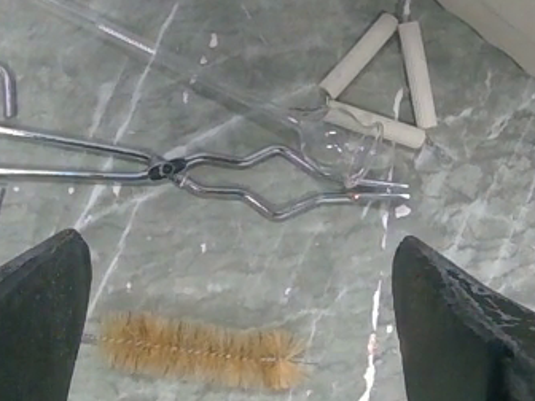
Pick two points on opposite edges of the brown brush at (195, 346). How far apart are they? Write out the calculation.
Real size ≈ 2.5 cm
Edge pixels: (191, 379), (198, 324)
Apparent size = √((198 - 191)² + (379 - 324)²) = 55 px
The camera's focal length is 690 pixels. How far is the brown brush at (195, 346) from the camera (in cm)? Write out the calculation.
Distance from the camera = focal length · real size / apparent size = 690 · 2.5 / 55 = 31.4 cm
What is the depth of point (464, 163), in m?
0.368
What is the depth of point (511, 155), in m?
0.378
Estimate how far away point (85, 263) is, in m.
0.146
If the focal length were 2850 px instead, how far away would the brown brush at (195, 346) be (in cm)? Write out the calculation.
Distance from the camera = focal length · real size / apparent size = 2850 · 2.5 / 55 = 129.5 cm
